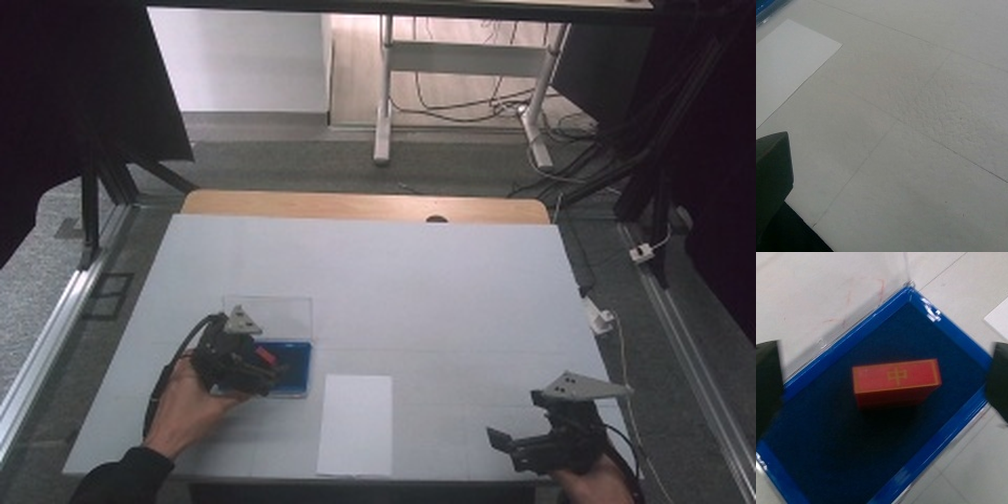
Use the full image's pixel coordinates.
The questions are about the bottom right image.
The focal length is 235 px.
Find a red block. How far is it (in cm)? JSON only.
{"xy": [896, 381], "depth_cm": 8.9}
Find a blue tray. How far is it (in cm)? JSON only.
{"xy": [941, 435], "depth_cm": 12.1}
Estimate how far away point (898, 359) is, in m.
0.136
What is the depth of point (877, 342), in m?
0.139
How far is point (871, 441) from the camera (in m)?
0.122
